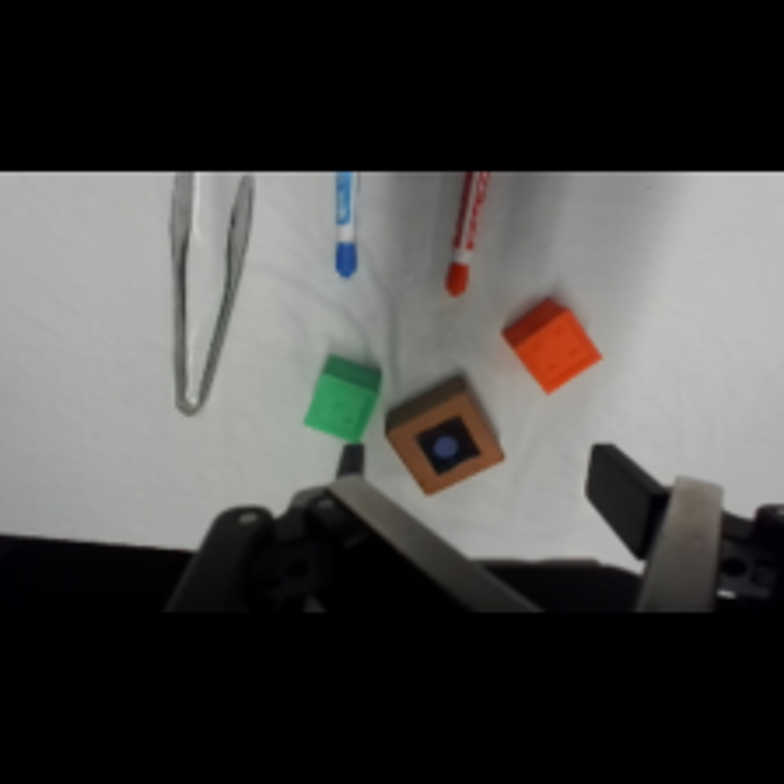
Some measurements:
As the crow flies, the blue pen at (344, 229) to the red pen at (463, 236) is 10.3 cm.
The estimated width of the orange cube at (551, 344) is 5.6 cm.
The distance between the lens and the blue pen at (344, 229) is 36.8 cm.
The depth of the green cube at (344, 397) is 40.5 cm.
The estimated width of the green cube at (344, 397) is 5.7 cm.
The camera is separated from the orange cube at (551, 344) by 37.0 cm.
